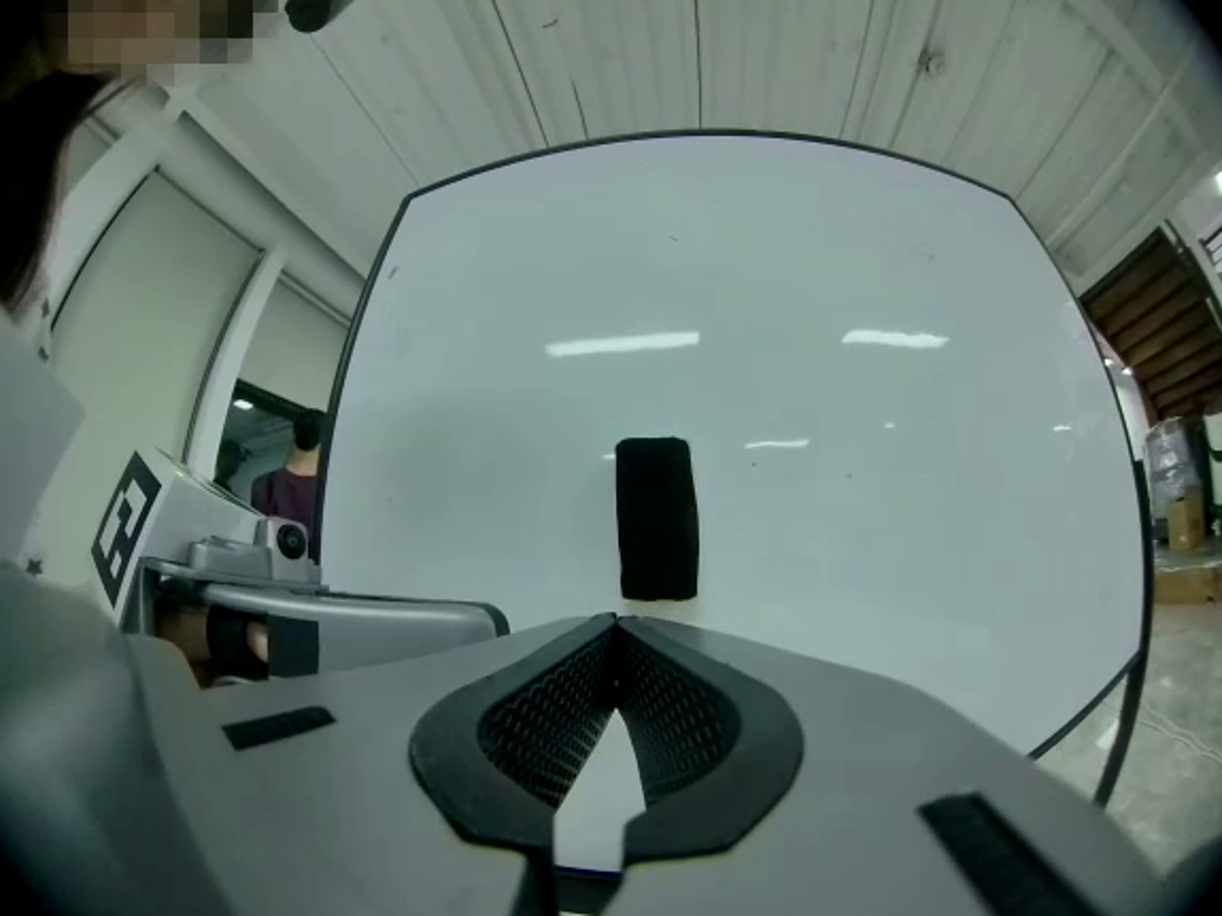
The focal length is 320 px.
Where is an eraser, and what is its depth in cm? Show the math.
Location: (657, 519)
Edges: (655, 438), (660, 599)
Size in the image = √((660 - 655)² + (599 - 438)²) = 161 px
True size ≈ 12.7 cm
Depth = focal length · true size / size in the image = 320 · 12.7 / 161 = 25.2 cm
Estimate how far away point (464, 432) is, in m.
0.29
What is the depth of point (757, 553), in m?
0.23
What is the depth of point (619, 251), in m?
0.31
